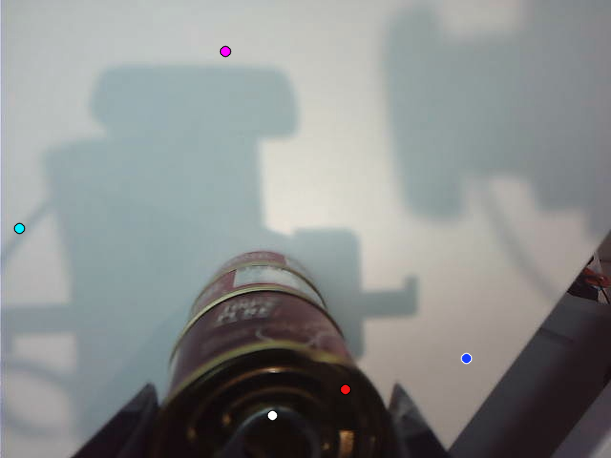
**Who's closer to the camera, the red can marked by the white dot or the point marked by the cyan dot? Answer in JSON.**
{"result": "red can marked by the white dot"}

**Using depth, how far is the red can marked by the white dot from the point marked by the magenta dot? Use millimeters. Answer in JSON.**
{"result_mm": 151}

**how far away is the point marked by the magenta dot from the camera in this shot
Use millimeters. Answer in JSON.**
{"result_mm": 187}

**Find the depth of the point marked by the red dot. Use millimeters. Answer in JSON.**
{"result_mm": 100}

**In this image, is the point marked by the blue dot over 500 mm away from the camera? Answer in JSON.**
{"result": false}

